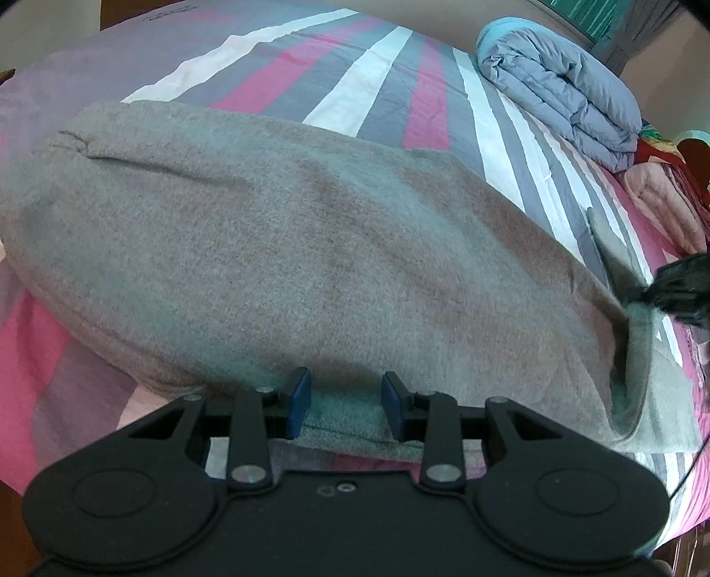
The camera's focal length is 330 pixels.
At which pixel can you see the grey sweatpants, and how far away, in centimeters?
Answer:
[311, 249], 17 centimeters
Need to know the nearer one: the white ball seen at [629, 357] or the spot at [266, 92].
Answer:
I can't find the white ball in this picture.
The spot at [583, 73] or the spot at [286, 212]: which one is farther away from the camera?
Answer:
The spot at [583, 73].
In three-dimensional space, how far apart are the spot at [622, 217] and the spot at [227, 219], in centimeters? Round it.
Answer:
74 centimeters.
